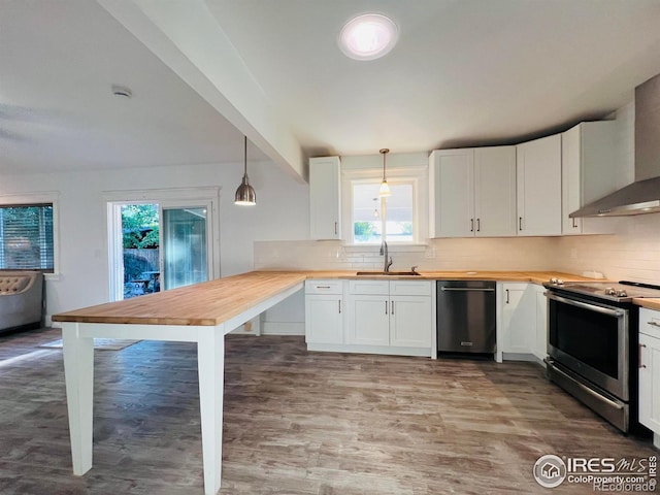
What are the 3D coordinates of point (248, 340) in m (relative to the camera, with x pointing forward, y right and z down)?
(3.83, -1.08, 1.23)

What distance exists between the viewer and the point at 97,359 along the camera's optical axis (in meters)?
3.24

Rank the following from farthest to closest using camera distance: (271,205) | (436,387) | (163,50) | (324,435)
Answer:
(271,205) → (436,387) → (324,435) → (163,50)

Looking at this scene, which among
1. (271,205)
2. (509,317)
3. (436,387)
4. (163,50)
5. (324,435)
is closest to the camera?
(163,50)

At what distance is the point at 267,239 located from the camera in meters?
4.19

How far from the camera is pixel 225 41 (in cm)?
166

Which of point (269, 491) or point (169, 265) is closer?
point (269, 491)

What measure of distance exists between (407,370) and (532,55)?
2.67m

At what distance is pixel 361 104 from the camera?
2436 mm

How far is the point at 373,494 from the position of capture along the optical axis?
4.68 feet

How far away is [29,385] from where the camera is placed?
2.61 metres

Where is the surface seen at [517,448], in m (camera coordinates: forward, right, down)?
(1.75, 1.12, 1.20)

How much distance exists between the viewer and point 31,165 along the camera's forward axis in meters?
4.25

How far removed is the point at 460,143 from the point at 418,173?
0.60 metres

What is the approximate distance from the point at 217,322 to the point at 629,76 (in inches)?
126

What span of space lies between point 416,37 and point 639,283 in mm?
2607

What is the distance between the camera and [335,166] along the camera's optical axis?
3.62 metres

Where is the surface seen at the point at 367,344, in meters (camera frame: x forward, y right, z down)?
(3.30, 0.43, 1.10)

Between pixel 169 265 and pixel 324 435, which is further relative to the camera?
pixel 169 265

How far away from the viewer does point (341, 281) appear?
11.0 ft

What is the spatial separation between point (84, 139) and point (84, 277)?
235cm

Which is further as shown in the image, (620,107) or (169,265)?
(169,265)

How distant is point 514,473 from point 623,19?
2479 millimetres
